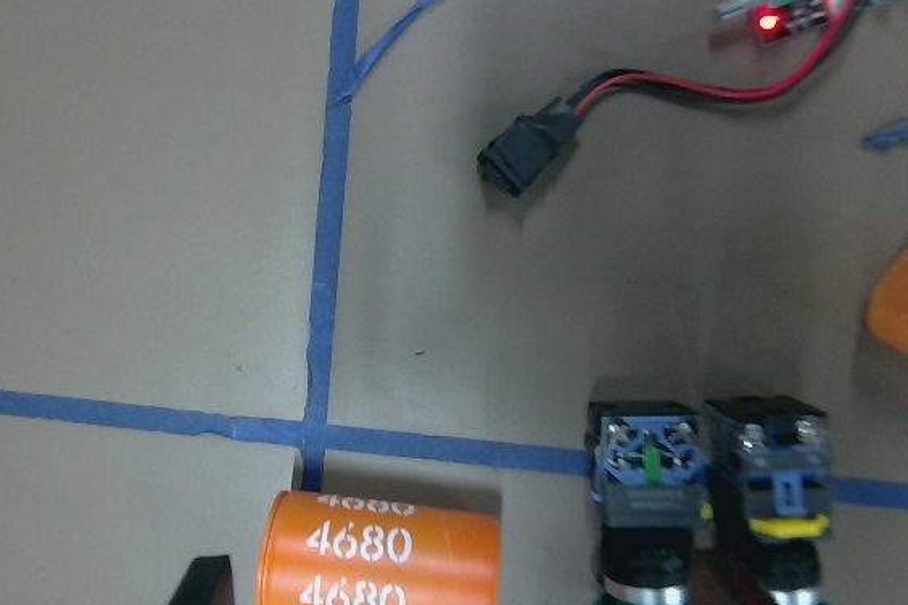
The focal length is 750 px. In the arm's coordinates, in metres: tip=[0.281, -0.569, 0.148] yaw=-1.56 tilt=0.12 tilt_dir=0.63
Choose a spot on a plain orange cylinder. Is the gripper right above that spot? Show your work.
Plain orange cylinder: at (398, 573)
Going straight down, the gripper lands at: (456, 447)
Error right in the picture ≈ -0.019 m
Error up in the picture ≈ -0.031 m
Picture right, in the arm's axes = (cos(yaw), sin(yaw)) = (cos(-1.56), sin(-1.56)) = (0.011, -1.000)
Picture up, in the arm's axes = (-sin(yaw), cos(yaw)) = (1.000, 0.011)
Move = error right × picture right + error up × picture up = -0.019 × (0.011, -1.000) + (-0.031) × (1.000, 0.011) = (-0.031, 0.019) m
Target = tip + move = (0.281, -0.569) + (-0.031, 0.019) = (0.250, -0.550) m
Distance to move = √((-0.031)² + 0.019²) = 0.036 m
Lined up (within 0.02 m)? 0.036 ≥ 0.02, so no
